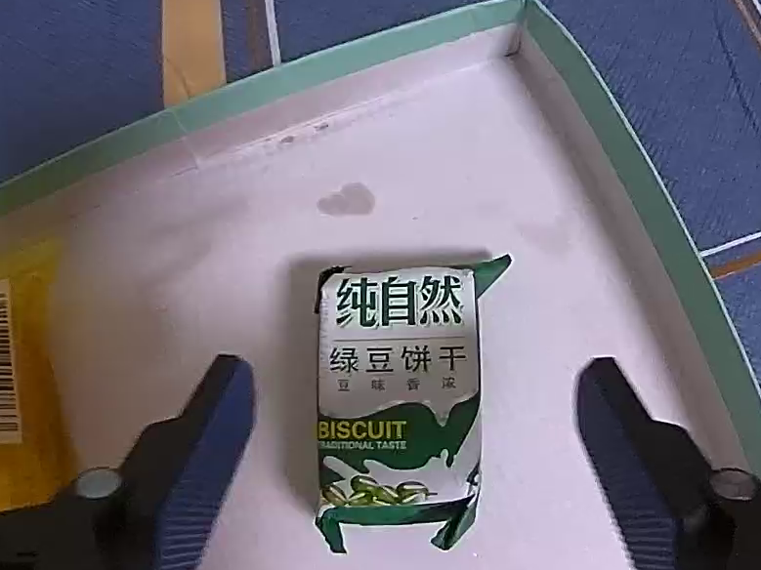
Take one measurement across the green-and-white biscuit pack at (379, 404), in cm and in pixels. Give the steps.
Real size ≈ 4.0 cm
Endpoints: (316, 404), (480, 404)
Apparent size = 480 - 316 = 164 px
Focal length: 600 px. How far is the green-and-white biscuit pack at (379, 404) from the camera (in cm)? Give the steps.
Depth = focal length · real size / apparent size = 600 · 4.0 / 164 = 14.6 cm
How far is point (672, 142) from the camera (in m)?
0.195
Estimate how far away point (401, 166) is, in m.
0.194
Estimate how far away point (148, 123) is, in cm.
17.5
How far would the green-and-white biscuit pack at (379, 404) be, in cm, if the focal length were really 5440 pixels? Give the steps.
Depth = focal length · real size / apparent size = 5440 · 4.0 / 164 = 132.7 cm
